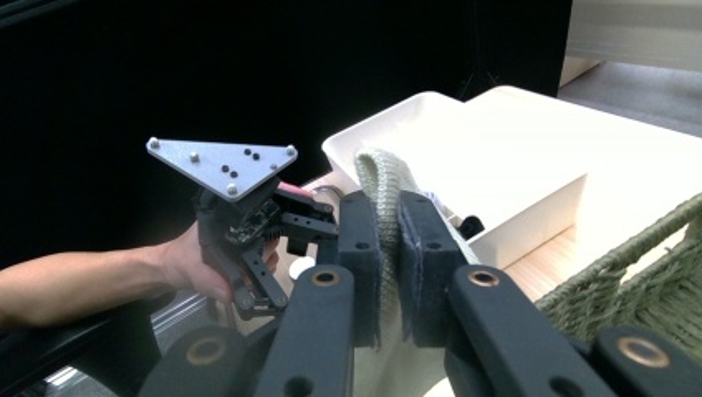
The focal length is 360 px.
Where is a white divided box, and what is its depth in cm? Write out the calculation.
Position in the image: (495, 172)
Edges: (364, 121), (569, 225)
Apparent size = sqrt((569 - 364)**2 + (225 - 121)**2) = 230 px
True size ~ 30.7 cm
Depth = focal length * true size / apparent size = 360 * 30.7 / 230 = 48.1 cm
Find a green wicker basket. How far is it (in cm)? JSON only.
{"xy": [651, 301], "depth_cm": 28.6}
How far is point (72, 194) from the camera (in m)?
1.083
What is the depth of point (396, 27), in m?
1.325
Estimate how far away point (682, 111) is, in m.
1.438
